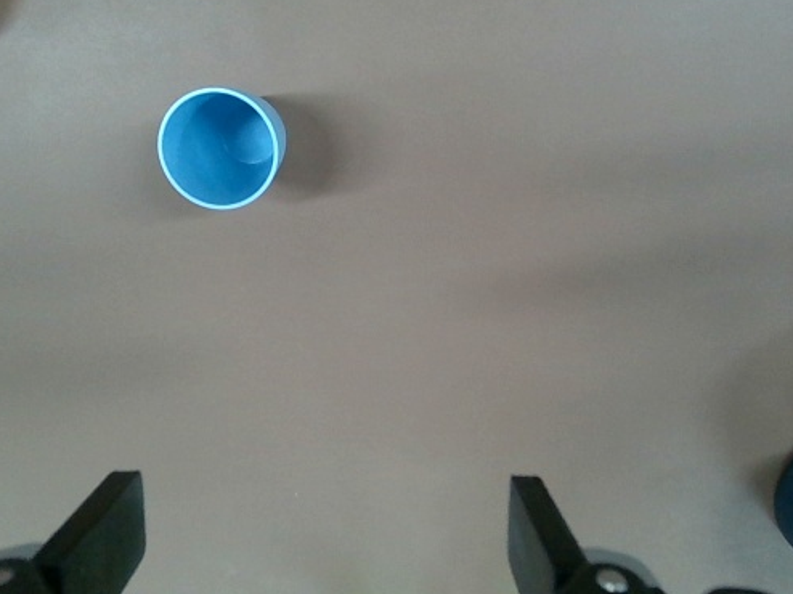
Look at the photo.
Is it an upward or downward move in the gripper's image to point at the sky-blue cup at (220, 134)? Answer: up
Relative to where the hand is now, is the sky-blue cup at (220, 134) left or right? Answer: left
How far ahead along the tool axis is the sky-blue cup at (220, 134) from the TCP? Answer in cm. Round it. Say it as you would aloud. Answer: thirty-five centimetres
